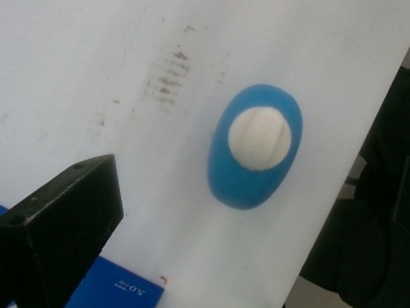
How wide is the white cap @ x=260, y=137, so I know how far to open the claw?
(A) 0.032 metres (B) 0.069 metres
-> A
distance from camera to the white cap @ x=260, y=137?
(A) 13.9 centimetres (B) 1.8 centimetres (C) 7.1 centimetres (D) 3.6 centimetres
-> A
